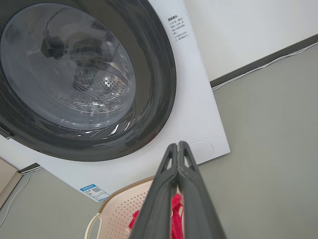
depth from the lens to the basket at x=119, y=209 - 54.3 centimetres
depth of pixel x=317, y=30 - 75.1 centimetres
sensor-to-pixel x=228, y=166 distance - 55.5 centimetres
